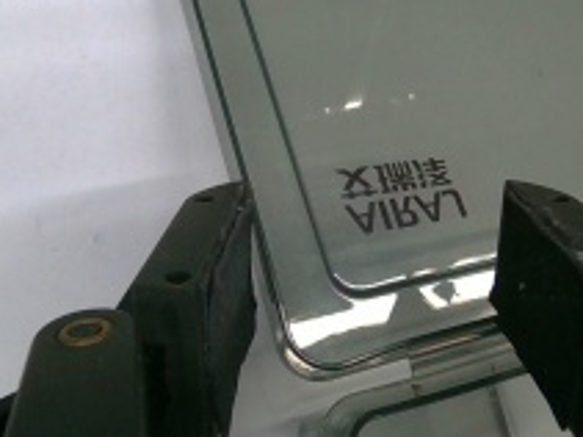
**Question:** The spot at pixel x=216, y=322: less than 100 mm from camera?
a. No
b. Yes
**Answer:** b.

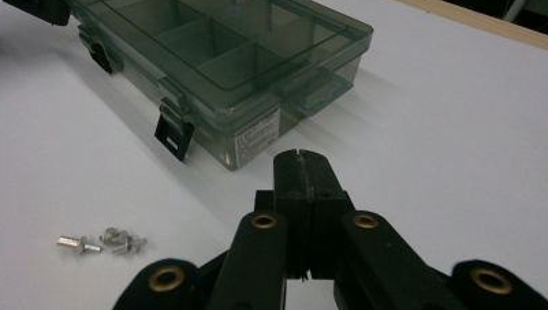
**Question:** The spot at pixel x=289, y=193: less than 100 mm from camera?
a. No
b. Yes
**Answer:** b.

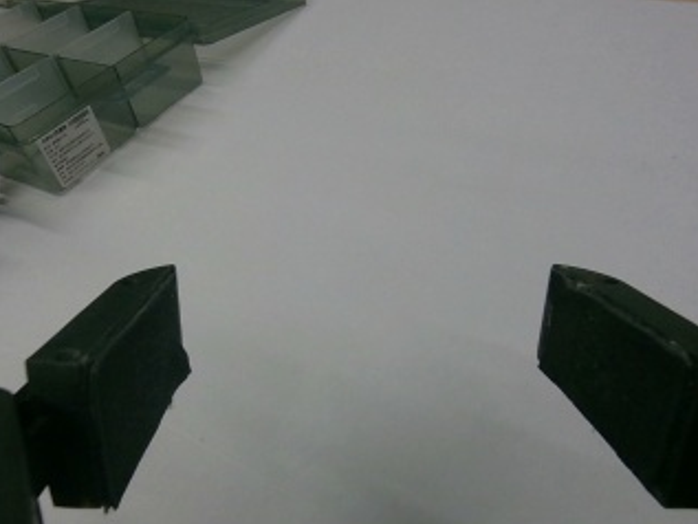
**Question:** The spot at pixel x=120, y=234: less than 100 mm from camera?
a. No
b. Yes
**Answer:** a.

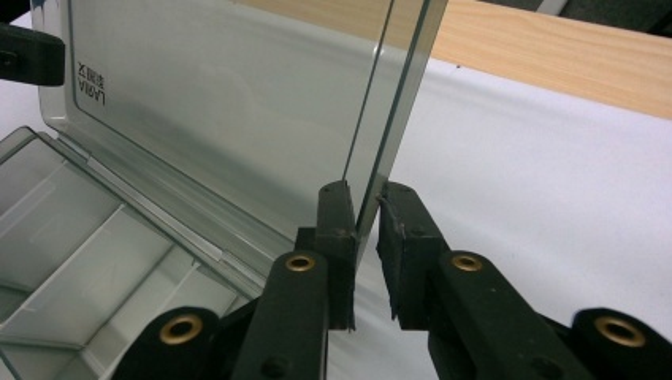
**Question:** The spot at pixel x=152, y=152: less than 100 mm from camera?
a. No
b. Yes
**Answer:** a.

